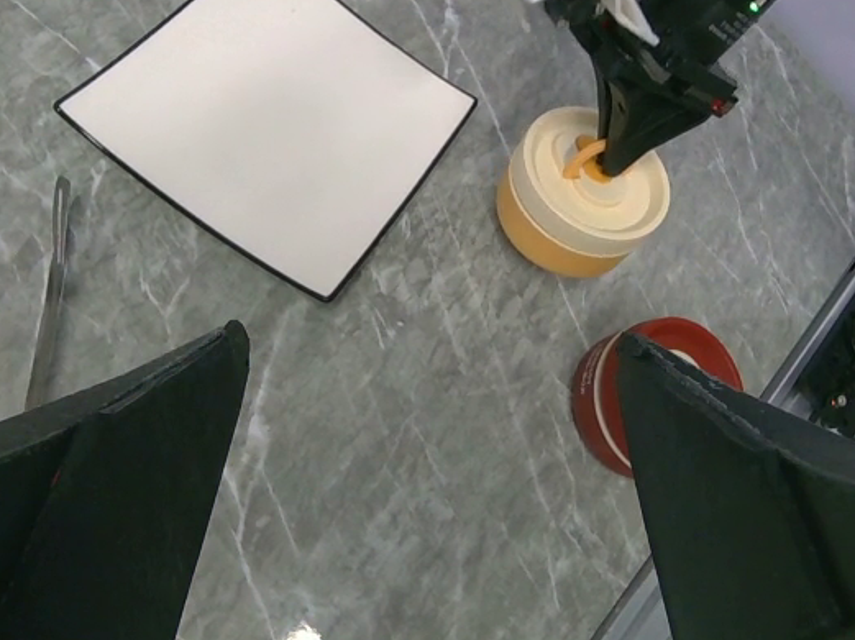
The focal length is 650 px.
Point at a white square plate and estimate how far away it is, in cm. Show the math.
Position in the image: (263, 109)
Edge pixels: (162, 25), (398, 211)
Size in pixels = sqrt((398 - 162)^2 + (211 - 25)^2) = 300 px
Real size: about 21.3 cm
Depth = focal length * real size / size in pixels = 650 * 21.3 / 300 = 46.1 cm
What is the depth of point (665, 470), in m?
0.114
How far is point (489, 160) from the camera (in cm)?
53.5
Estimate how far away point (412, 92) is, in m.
0.507
